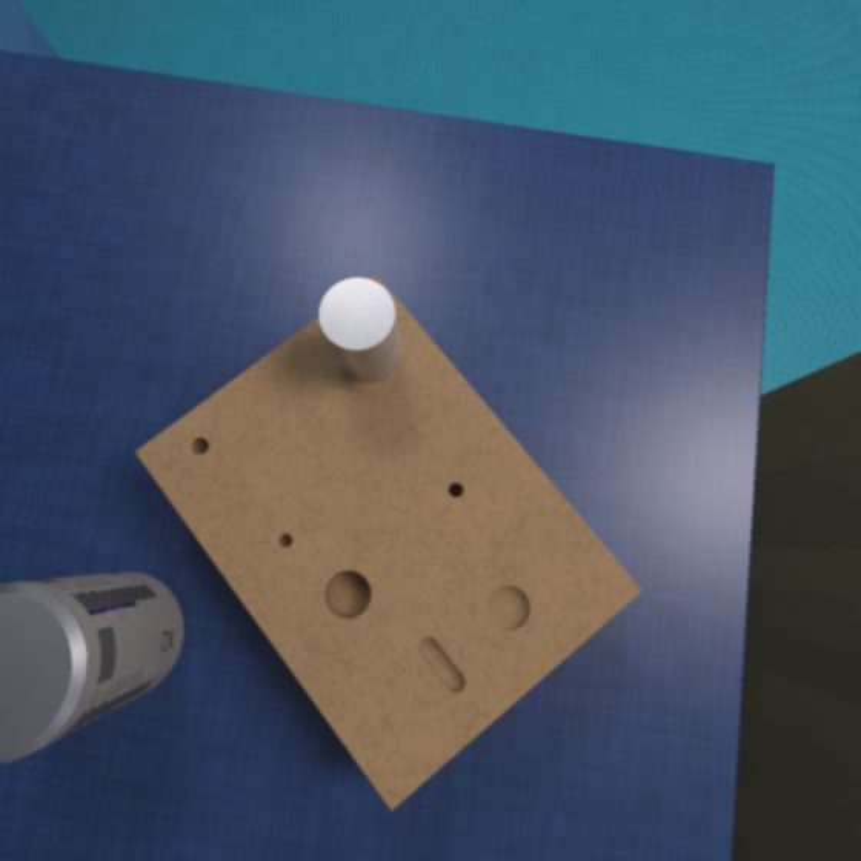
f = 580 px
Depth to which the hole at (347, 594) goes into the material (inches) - 0.6 in
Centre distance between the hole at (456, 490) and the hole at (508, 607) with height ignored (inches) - 2.5 in
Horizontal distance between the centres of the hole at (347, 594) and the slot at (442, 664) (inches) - 2.3 in
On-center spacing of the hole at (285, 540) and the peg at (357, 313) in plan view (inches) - 4.2 in
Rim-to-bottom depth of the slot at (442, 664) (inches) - 0.2 in
